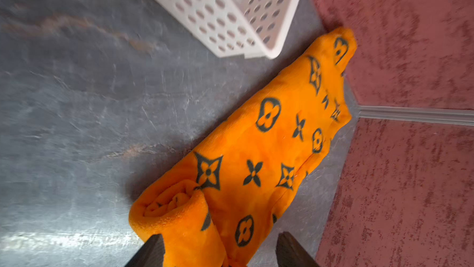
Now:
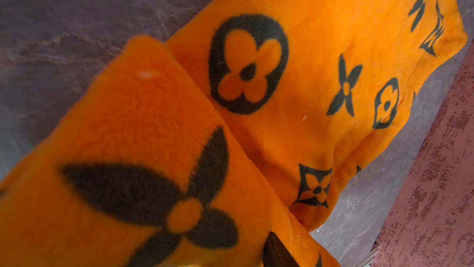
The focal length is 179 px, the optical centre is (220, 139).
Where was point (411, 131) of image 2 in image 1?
[317, 204]
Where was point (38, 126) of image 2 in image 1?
[135, 177]
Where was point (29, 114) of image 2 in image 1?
[134, 171]
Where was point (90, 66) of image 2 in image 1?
[161, 155]
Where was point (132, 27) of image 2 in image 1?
[180, 142]
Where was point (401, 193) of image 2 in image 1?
[320, 255]
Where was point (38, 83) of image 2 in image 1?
[142, 160]
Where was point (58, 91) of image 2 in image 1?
[147, 163]
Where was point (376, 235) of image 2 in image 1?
out of view
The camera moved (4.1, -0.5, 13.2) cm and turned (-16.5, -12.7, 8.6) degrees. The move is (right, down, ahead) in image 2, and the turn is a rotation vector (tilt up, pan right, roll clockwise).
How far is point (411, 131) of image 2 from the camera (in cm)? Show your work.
Match in image 1: (317, 204)
Lens distortion: small
With the camera's turn undone = (317, 204) rotated by (16.5, 12.7, -8.6) degrees = (375, 136)
Disparity in x = 375 - 411 = -36 px
Pixels from centre = 375 - 220 = 155 px
Depth = (focal length * move right - pixels from centre * move ahead) / disparity = (179 * 4.1 - 155 * 13.2) / (-36) = (733.9 - 2046) / (-36) = -1312.1 / (-36) = 36.4 cm
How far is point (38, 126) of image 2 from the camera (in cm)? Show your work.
Match in image 1: (135, 177)
Lens distortion: small
With the camera's turn undone = (135, 177) rotated by (16.5, 12.7, -8.6) degrees = (183, 132)
Disparity in x = 183 - 38 = 145 px
Pixels from centre = 183 - 220 = -37 px
Depth = (focal length * move right - pixels from centre * move ahead) / disparity = (179 * 4.1 - (-37) * 13.2) / 145 = (733.9 - (-488.4)) / 145 = 1222.3 / 145 = 8.4 cm
